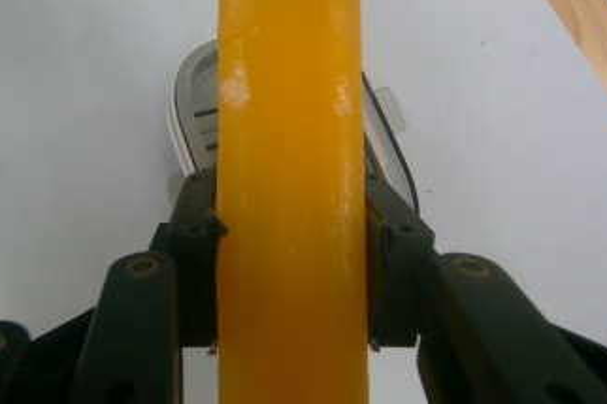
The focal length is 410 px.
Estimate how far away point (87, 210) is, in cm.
21.6
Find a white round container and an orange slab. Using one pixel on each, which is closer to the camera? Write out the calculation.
White round container: pixel (189, 112), depth ~ 17.3 cm
Orange slab: pixel (287, 185), depth ~ 8.3 cm
Comparison: 8.3 < 17.3
Closer: orange slab
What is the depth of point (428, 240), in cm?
7.4
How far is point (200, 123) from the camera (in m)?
0.18
